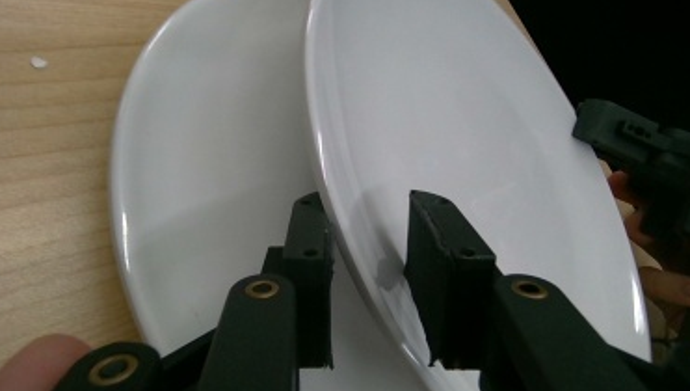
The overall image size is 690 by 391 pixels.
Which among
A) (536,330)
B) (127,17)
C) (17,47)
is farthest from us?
(127,17)

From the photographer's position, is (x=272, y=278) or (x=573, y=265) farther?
(x=573, y=265)

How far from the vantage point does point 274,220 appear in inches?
4.88

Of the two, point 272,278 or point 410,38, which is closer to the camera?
point 272,278

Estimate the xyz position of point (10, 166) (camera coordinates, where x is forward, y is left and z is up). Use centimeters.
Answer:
(9.7, 8.3, 0.7)

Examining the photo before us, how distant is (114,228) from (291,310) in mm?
63

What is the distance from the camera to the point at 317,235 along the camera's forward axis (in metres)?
0.086

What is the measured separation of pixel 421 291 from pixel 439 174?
0.098 m

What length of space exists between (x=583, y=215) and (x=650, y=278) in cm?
8.0

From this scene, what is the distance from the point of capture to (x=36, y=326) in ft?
0.288

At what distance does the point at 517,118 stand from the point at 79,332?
21.4 centimetres

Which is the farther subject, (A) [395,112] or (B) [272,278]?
(A) [395,112]

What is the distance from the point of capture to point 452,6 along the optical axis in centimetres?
22.0

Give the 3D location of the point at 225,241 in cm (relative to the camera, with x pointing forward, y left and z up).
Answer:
(10.7, 3.2, -1.2)

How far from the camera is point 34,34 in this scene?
0.114m

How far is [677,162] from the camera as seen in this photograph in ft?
0.702

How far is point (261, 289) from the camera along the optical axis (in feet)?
0.238

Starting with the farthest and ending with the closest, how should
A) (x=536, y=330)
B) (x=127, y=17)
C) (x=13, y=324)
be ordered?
(x=127, y=17)
(x=13, y=324)
(x=536, y=330)

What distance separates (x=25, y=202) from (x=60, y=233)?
0.011 metres

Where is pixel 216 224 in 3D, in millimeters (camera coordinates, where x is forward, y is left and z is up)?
(107, 34, -8)

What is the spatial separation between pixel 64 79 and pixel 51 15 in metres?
0.023

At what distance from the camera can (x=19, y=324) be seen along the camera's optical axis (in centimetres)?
8.6

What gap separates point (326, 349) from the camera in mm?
77
